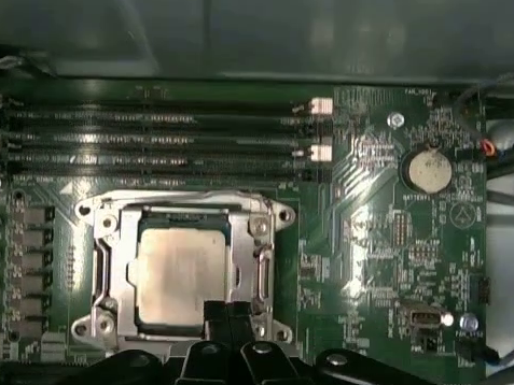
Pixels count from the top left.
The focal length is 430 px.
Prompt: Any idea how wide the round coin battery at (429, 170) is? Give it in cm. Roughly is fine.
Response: 2 cm

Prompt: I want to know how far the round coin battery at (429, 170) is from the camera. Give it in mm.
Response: 195 mm

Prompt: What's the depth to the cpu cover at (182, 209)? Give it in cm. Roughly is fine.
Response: 20 cm

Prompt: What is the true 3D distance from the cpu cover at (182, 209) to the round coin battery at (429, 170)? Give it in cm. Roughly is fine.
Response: 11 cm

